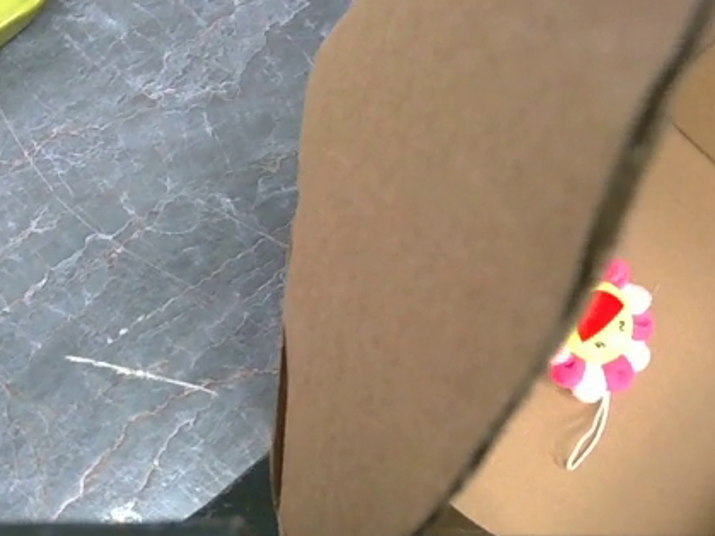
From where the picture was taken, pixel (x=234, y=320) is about twelve inches away.
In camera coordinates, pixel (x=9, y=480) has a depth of eleven inches.
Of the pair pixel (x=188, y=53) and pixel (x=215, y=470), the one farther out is pixel (x=188, y=53).
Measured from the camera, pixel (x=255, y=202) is thirteen inches away.
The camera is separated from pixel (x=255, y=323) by twelve inches.
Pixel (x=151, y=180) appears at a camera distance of twelve inches.
